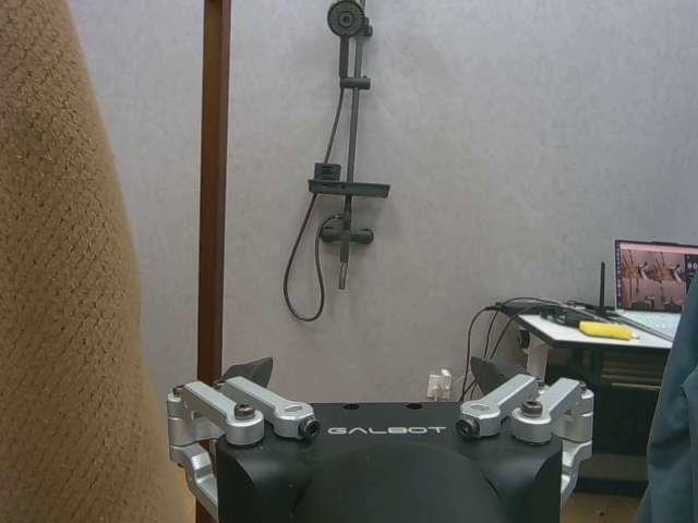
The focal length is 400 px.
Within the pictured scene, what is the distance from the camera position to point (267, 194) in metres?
1.46

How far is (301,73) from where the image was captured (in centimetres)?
140.8

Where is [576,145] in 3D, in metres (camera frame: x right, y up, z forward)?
(0.844, 0.407, 1.407)

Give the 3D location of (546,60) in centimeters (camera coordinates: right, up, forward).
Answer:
(72.4, 70.0, 137.8)

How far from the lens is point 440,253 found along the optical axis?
1.46 m

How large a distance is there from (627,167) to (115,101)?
74.24 inches

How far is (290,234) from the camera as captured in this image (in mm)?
1474

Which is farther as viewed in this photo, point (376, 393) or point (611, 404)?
point (376, 393)

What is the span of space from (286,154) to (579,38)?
110.8cm

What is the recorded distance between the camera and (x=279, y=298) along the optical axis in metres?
1.50

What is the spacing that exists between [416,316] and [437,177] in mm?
522

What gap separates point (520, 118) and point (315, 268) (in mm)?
916

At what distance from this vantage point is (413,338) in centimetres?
149.9

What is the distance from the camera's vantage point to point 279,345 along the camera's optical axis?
152.8cm

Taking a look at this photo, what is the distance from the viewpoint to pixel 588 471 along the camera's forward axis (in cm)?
130.4

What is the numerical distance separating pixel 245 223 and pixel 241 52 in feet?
2.02

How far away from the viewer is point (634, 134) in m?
1.40

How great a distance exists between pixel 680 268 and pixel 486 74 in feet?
3.00

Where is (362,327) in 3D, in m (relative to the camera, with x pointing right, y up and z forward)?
(0.081, -0.261, 1.502)
